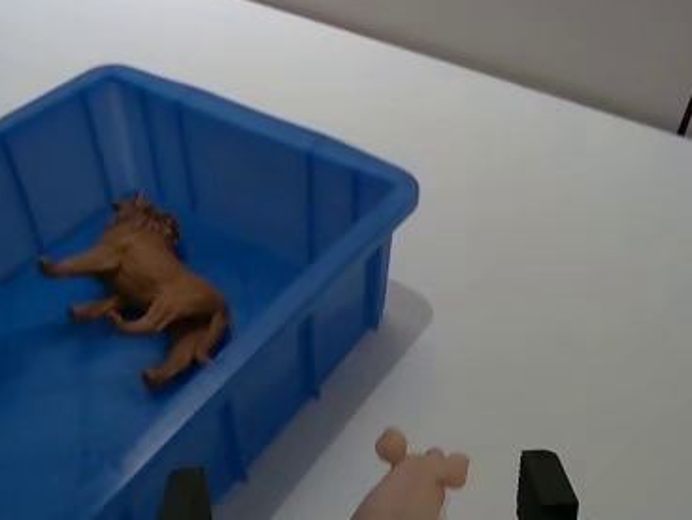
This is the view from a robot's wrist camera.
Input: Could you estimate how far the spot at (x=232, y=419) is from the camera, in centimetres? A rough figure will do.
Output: 24 cm.
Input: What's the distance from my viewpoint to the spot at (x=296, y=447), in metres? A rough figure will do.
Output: That's 0.29 m.
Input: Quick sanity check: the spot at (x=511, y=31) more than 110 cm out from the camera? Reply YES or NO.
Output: NO.
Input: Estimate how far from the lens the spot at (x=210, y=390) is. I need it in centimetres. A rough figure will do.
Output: Estimated at 22 cm.
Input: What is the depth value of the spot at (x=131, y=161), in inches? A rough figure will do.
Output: Roughly 15 in from the viewpoint.
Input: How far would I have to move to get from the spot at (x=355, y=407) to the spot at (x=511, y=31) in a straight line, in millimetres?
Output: Best guess: 305 mm.
